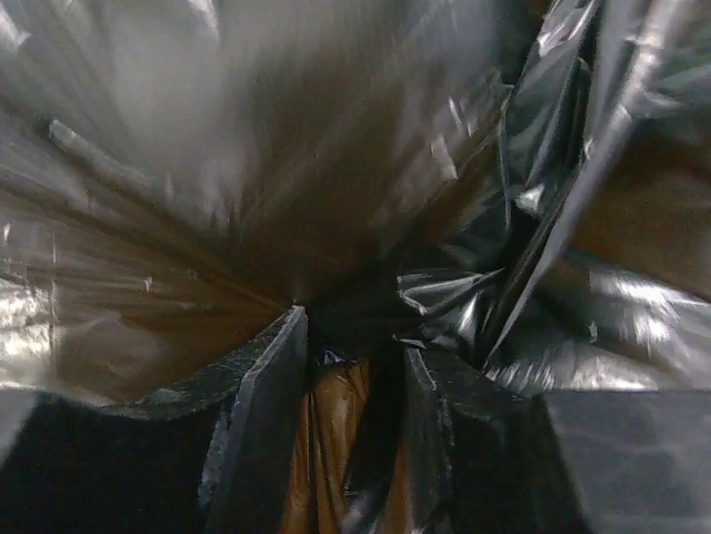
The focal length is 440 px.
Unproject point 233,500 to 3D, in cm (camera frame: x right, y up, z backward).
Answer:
(-2.2, -3.9, -7.2)

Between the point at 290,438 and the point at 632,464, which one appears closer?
the point at 632,464

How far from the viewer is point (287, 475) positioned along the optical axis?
0.381 ft

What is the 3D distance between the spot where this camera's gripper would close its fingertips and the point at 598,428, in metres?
0.120

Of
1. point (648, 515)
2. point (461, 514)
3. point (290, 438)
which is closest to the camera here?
point (648, 515)

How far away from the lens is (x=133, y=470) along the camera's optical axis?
4.7 centimetres

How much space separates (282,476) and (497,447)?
8.3 centimetres

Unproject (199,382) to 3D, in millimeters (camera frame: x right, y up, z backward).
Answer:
(-32, -23, -85)

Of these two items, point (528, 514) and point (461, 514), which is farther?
point (461, 514)

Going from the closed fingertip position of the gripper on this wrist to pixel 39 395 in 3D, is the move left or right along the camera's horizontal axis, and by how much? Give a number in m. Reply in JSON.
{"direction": "left", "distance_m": 0.021}

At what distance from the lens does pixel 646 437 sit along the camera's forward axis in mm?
31

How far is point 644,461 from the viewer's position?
3.0 cm

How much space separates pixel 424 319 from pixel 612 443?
9.7cm

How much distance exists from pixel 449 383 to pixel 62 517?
63 millimetres

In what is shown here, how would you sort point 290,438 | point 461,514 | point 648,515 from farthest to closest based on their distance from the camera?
point 290,438
point 461,514
point 648,515

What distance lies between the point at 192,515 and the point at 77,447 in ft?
0.101

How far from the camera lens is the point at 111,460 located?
43mm

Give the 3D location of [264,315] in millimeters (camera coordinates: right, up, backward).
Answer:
(-33, -17, -144)

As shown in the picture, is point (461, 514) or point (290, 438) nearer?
point (461, 514)

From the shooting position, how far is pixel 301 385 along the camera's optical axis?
5.30 inches

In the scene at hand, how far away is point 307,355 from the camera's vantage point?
13.7cm

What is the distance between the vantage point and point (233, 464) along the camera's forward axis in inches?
2.77

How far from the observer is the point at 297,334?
128mm

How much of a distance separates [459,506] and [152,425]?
0.042m

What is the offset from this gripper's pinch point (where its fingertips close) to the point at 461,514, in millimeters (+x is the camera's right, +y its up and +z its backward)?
(19, -16, 90)

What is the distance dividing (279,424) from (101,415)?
68 millimetres
